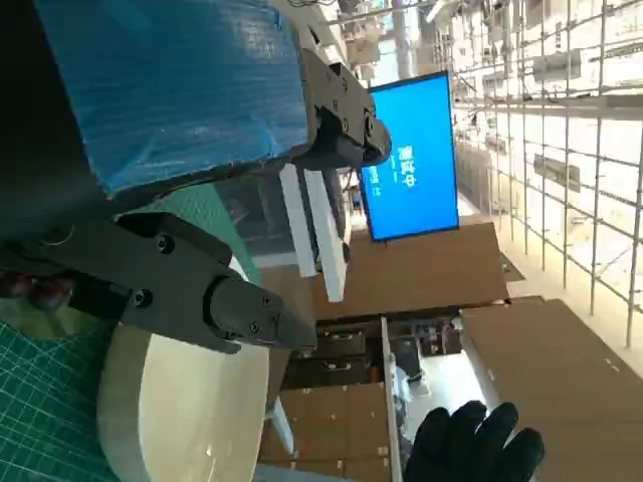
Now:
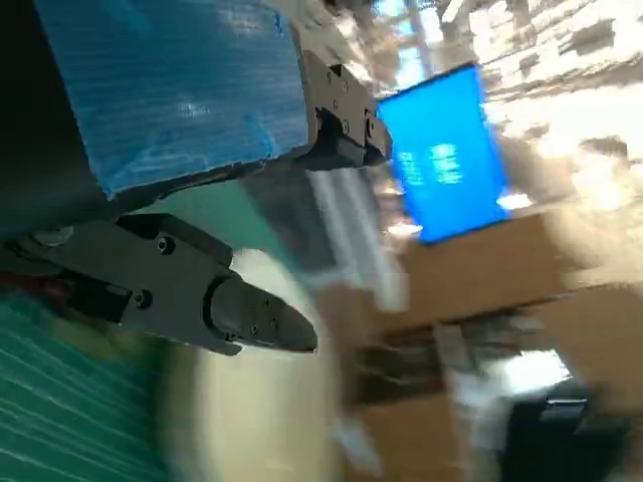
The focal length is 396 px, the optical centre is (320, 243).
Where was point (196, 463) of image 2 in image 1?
[135, 452]
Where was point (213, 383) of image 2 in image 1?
[159, 369]
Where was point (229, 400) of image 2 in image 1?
[173, 386]
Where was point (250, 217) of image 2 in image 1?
[213, 201]
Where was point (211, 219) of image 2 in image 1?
[173, 201]
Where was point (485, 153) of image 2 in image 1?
[449, 161]
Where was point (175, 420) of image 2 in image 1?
[117, 407]
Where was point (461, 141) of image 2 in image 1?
[426, 144]
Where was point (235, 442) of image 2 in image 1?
[175, 428]
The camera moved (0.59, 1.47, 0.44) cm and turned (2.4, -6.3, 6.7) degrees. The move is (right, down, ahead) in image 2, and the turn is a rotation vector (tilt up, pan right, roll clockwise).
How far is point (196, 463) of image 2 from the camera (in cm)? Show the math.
In image 1: (135, 452)
Lens distortion: small
Without the rotation = (135, 452) rotated by (-2.4, 6.3, -6.7) degrees = (208, 482)
Disparity in y = 482 - 463 = 19 px
Pixels from centre = 482 - 243 = 239 px
Depth = (focal length * move down - pixels from centre * move ahead) / disparity = (396 * 1.47 - 239 * 0.44) / 19 = (582.12 - 105.16) / 19 = 476.96 / 19 = 25.1 cm
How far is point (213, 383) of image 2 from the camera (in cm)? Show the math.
In image 1: (159, 369)
Lens distortion: small
Without the rotation = (159, 369) rotated by (-2.4, 6.3, -6.7) degrees = (222, 398)
Disparity in y = 398 - 383 = 15 px
Pixels from centre = 398 - 243 = 155 px
Depth = (focal length * move down - pixels from centre * move ahead) / disparity = (396 * 1.47 - 155 * 0.44) / 15 = (582.12 - 68.2) / 15 = 513.92 / 15 = 34.3 cm
